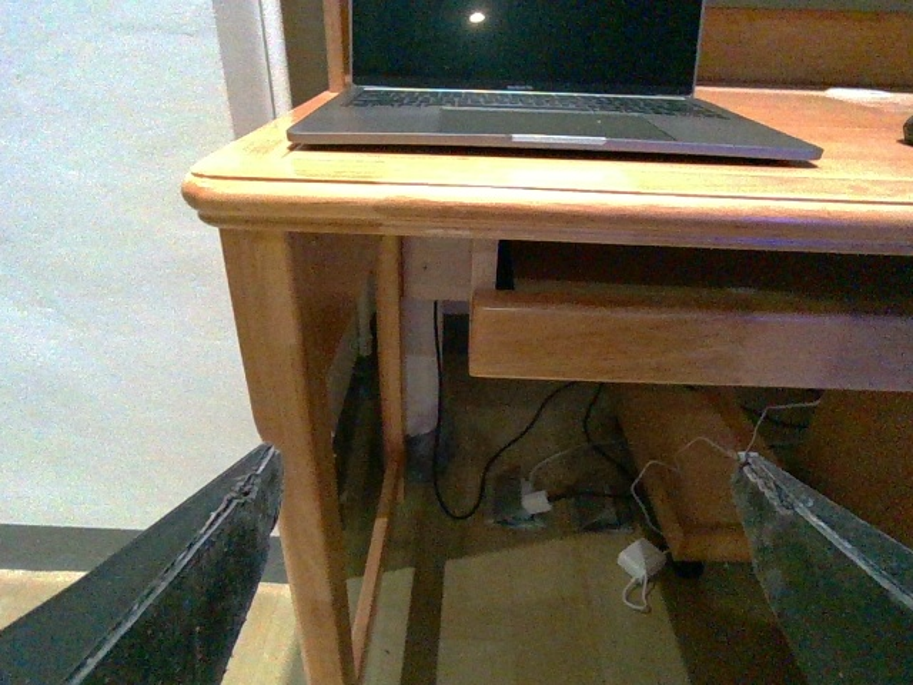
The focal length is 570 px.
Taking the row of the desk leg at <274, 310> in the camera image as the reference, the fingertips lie below it.
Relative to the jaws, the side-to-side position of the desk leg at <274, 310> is 4.3 inches to the left.
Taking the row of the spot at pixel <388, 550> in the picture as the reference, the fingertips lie above it.
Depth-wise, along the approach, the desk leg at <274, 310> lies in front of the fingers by 8.2 inches.
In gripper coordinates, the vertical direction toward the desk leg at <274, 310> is down.
